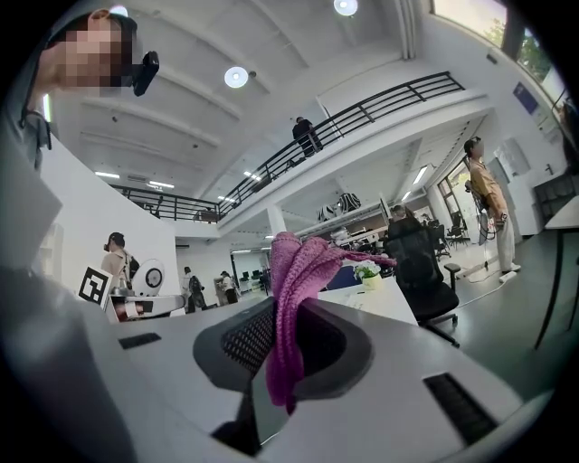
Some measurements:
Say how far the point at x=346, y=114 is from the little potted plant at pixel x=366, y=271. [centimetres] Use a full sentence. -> distance from the point at x=346, y=114 to the little potted plant at pixel x=366, y=271 is roughly 324.3 centimetres
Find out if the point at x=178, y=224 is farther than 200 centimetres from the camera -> yes
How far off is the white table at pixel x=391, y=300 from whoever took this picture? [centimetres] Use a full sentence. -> In camera coordinates, the white table at pixel x=391, y=300 has a depth of 48.9 centimetres.
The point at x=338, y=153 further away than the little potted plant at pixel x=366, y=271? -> yes
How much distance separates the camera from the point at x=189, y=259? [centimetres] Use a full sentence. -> From the lens, the point at x=189, y=259 is about 410.9 centimetres away.
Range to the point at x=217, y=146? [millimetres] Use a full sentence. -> The depth of the point at x=217, y=146 is 4599 millimetres.
